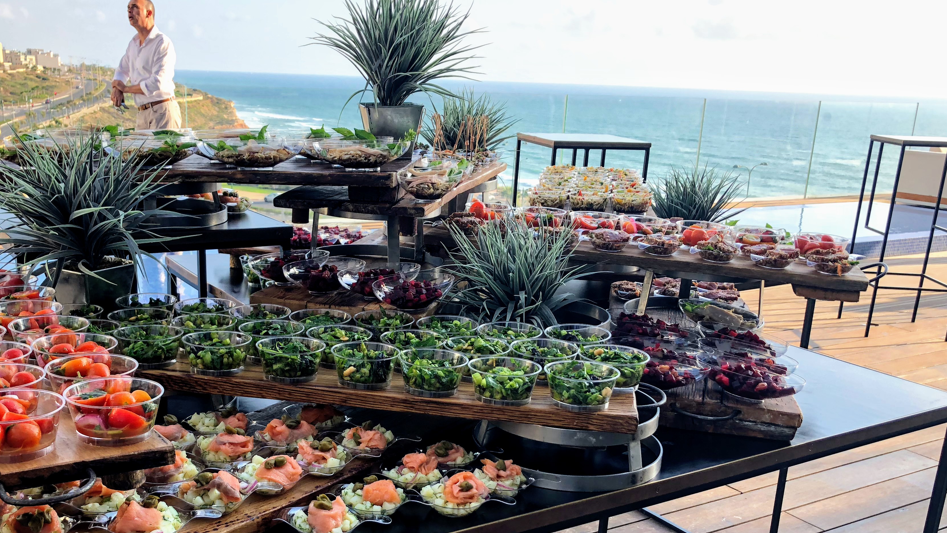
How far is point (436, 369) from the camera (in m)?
1.167
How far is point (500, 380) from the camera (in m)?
1.133
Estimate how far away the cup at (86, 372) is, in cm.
98.3
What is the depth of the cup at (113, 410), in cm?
87.5
